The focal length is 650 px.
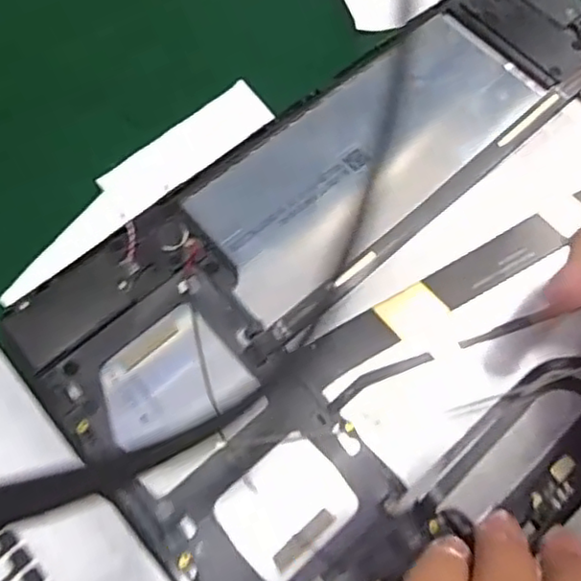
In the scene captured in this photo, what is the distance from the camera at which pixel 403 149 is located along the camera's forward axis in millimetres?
223

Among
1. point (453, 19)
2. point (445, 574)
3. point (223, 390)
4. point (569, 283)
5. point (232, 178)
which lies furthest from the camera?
point (453, 19)

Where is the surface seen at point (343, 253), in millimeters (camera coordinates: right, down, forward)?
(18, -13, 212)

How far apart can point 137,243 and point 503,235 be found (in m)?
0.119

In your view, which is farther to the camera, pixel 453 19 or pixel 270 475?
pixel 453 19

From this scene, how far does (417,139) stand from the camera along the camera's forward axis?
0.225 meters

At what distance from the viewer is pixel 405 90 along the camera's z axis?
0.764 ft

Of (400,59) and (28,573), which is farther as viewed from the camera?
(400,59)

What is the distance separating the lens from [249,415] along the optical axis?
19.3 cm

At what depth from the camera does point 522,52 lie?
0.238 m

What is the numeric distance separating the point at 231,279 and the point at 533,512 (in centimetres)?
10.9

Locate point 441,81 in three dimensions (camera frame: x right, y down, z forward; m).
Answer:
(0.056, -0.077, 0.234)

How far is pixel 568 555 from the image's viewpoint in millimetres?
155

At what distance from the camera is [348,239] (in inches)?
8.40

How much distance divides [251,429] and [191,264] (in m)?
0.055

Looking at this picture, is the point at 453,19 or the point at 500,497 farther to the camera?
the point at 453,19

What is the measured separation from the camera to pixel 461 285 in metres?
0.206

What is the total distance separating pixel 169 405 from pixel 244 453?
26 mm

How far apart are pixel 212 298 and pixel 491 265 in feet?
0.294

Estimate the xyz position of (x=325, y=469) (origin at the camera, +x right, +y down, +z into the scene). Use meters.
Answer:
(0.010, 0.050, 0.186)

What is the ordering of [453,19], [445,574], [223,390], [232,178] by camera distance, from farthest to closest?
[453,19] > [232,178] > [223,390] > [445,574]

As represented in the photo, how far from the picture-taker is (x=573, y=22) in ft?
0.795

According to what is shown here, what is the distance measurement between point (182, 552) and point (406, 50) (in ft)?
0.611
